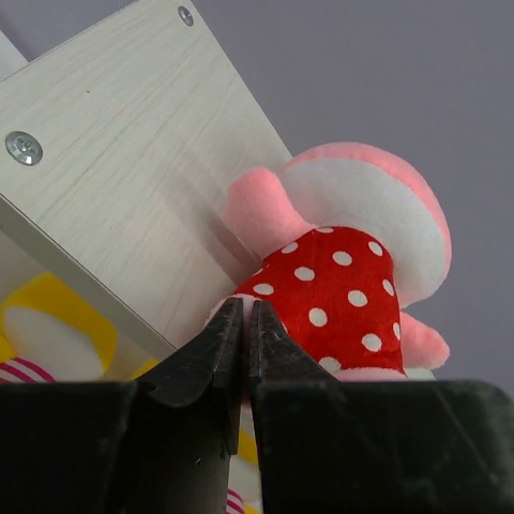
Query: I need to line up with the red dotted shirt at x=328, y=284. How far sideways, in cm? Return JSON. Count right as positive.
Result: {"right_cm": 3.1}
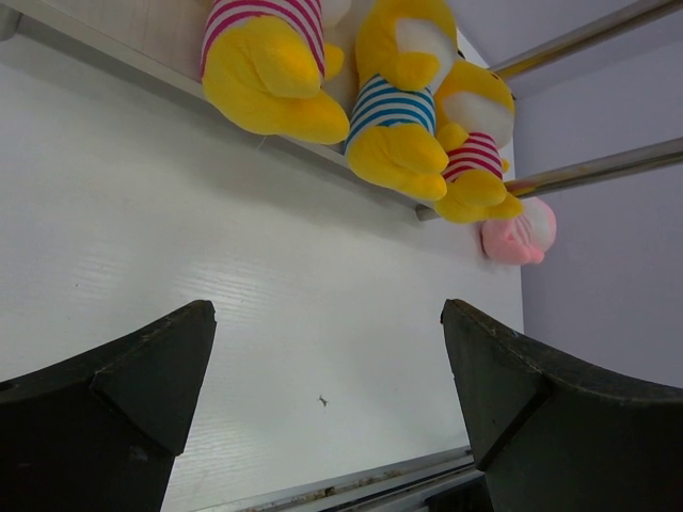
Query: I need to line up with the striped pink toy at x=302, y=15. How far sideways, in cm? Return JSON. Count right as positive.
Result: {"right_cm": -1.8}
